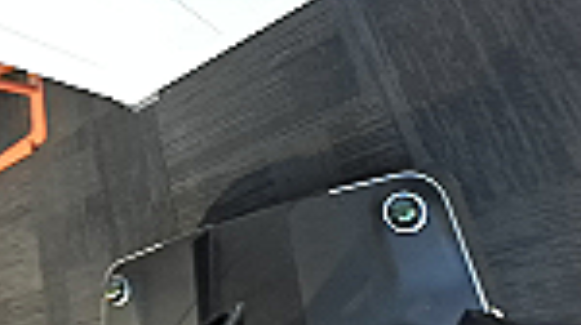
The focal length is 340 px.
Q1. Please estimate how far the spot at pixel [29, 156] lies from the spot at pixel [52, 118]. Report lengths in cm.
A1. Approximately 18.9 cm.

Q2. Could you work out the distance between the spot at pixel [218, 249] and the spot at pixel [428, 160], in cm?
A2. Approximately 44.9 cm.

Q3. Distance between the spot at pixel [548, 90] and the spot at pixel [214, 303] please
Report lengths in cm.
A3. Approximately 71.2 cm.

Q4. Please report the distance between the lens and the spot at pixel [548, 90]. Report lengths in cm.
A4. Approximately 61.7 cm.

